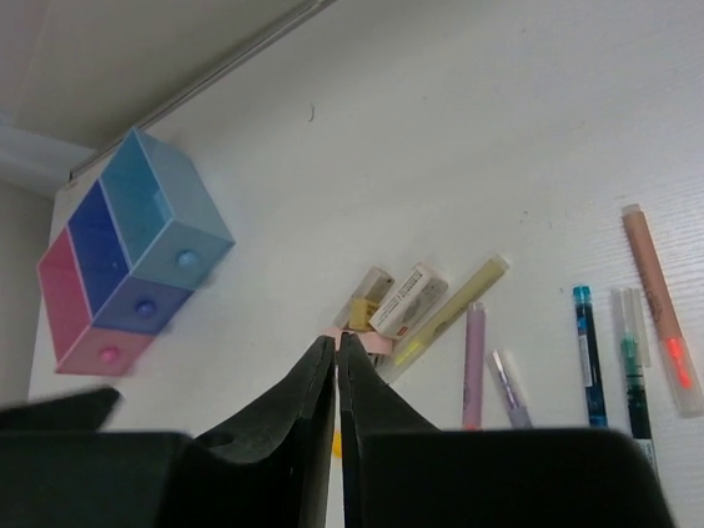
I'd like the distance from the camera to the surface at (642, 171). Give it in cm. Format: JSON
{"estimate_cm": 29.6}
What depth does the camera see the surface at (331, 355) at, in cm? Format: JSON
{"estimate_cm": 12.3}
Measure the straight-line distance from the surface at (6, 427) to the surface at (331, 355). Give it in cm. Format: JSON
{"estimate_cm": 20.2}
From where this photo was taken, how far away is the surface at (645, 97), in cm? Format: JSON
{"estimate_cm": 30.6}
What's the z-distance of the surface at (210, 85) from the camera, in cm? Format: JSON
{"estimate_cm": 61.7}
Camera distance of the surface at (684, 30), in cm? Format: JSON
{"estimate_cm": 30.3}
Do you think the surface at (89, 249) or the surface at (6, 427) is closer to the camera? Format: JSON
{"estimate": "surface at (6, 427)"}
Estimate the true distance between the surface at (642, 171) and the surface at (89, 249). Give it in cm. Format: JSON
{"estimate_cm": 55.3}
